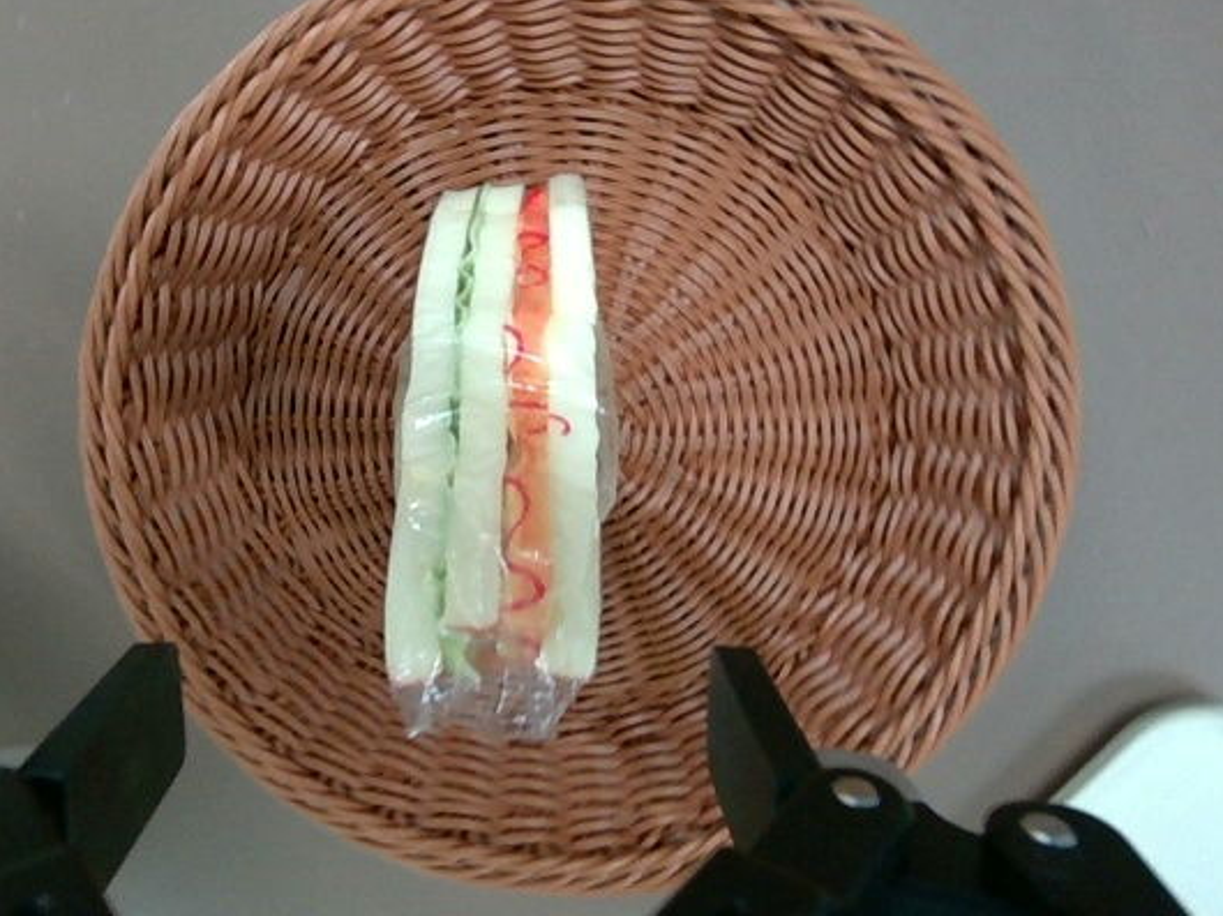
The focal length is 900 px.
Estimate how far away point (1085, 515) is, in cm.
31.5
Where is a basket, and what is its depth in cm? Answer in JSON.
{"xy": [861, 386], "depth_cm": 29.5}
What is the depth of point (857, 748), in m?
0.276
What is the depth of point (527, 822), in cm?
29.5
